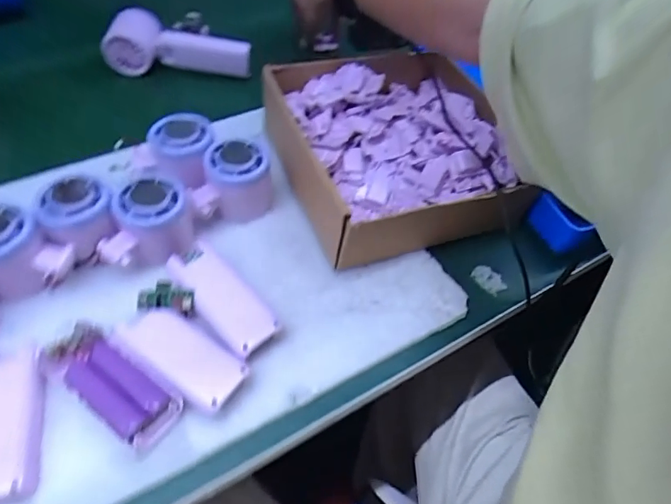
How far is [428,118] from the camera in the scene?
467 mm

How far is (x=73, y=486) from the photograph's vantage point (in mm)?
306

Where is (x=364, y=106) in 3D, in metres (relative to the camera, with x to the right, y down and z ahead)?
(0.028, -0.141, 0.475)

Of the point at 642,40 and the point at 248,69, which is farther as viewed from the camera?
the point at 248,69

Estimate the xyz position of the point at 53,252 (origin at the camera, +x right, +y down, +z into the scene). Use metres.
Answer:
(-0.212, 0.001, 0.369)

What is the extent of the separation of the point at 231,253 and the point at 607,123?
28.2cm

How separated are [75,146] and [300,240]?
504mm

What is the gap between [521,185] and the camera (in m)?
0.410

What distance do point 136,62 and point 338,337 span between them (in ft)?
1.321

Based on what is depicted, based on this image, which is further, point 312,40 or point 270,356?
point 312,40

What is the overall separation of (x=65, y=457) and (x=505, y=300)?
34.9cm

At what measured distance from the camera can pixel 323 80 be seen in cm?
47.0

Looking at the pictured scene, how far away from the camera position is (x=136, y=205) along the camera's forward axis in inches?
14.54

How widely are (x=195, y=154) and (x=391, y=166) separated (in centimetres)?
17.6

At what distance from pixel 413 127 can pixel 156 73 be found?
1.056ft

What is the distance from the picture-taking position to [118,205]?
1.223ft

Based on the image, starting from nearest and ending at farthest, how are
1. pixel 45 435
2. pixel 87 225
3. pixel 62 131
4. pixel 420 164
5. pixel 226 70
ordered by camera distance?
pixel 45 435, pixel 87 225, pixel 420 164, pixel 226 70, pixel 62 131

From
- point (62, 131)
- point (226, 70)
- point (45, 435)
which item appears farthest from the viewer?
point (62, 131)

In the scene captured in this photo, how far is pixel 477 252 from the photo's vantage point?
1.472ft

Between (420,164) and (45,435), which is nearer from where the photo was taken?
(45,435)

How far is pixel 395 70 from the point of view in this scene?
0.521 meters

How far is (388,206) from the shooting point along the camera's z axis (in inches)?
17.14

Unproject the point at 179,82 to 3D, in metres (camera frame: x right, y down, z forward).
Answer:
(-0.191, -0.207, 0.600)
